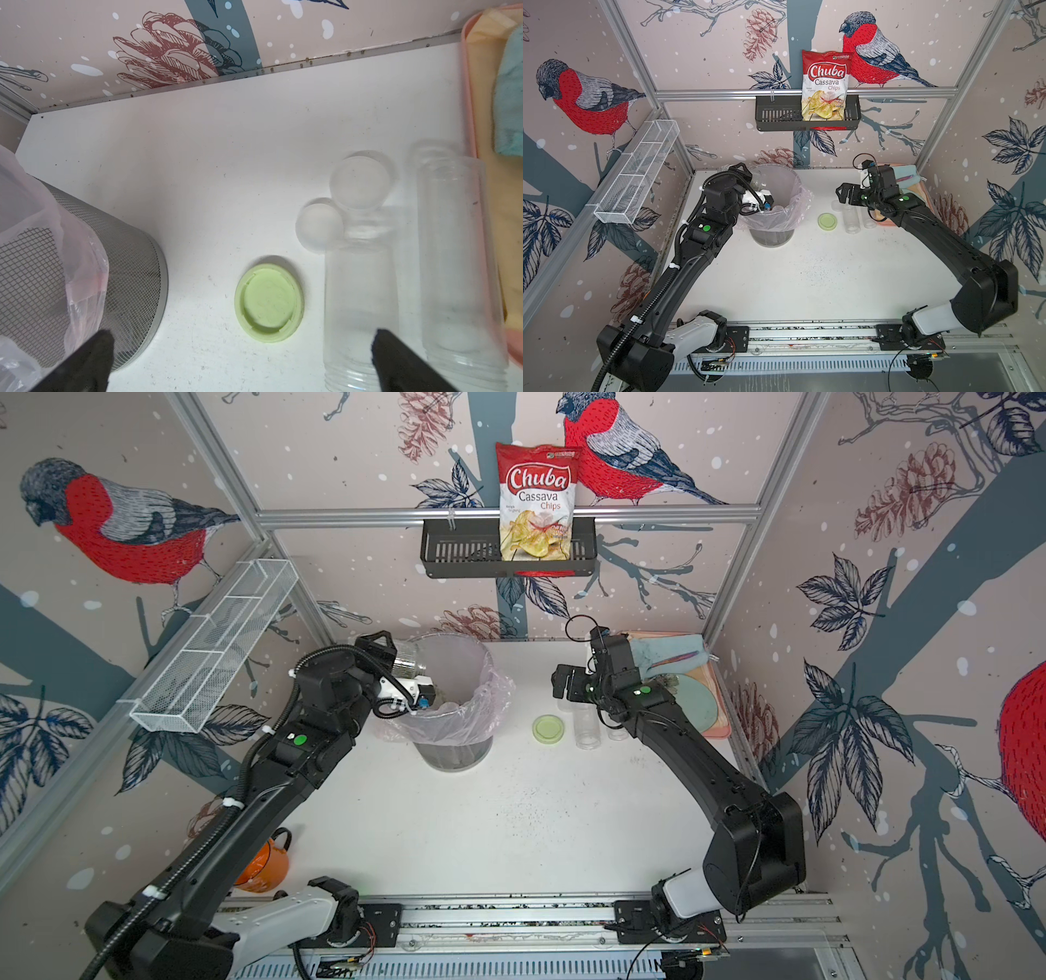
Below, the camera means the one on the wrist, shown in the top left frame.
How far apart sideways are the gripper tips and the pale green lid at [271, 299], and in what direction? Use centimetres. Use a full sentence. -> To line the gripper up with the pale green lid at [271, 299], it needs to move 3 centimeters to the right.
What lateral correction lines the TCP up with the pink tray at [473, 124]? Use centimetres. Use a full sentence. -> The off-center distance of the pink tray at [473, 124] from the gripper centerline is 26 centimeters to the right.
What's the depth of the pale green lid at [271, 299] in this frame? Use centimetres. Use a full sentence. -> The estimated depth of the pale green lid at [271, 299] from the camera is 31 centimeters.
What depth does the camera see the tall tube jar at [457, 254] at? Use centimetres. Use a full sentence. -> The tall tube jar at [457, 254] has a depth from the camera of 27 centimeters.
